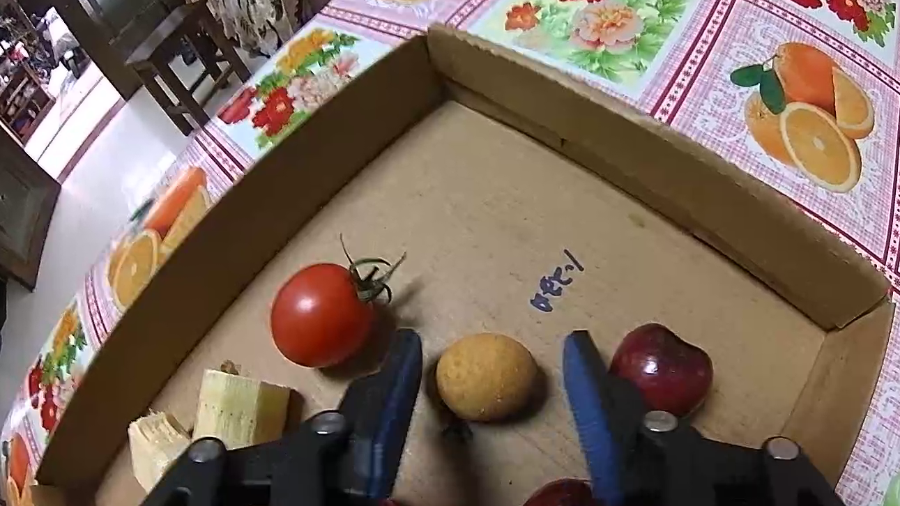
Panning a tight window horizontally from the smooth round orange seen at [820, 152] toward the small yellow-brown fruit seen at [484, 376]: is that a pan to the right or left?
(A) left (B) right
(A)
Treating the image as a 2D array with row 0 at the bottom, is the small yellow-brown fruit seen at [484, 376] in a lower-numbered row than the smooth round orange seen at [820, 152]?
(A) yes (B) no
(A)
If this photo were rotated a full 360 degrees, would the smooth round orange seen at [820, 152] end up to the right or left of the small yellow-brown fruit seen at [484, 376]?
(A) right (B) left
(A)
